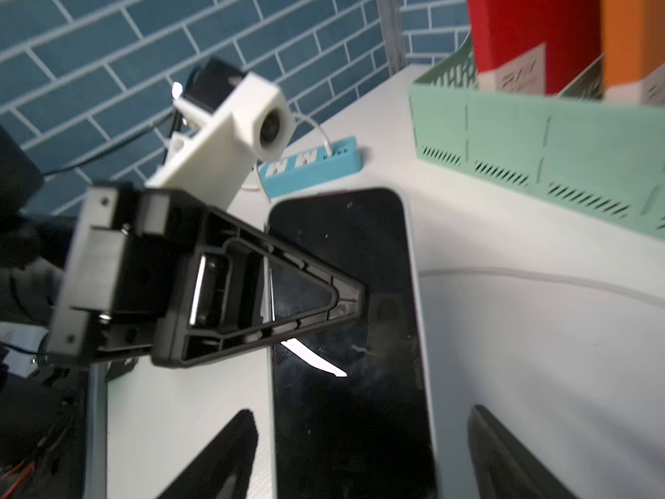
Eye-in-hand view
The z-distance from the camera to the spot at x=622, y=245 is 21.1 centimeters.
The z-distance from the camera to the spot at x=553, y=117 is 21.2 centimeters.
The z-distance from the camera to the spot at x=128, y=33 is 43.4 centimeters.
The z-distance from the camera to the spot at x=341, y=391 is 12.2 centimeters.
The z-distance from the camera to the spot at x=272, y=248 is 13.5 centimeters.
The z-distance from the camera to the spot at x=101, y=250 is 11.8 centimeters.
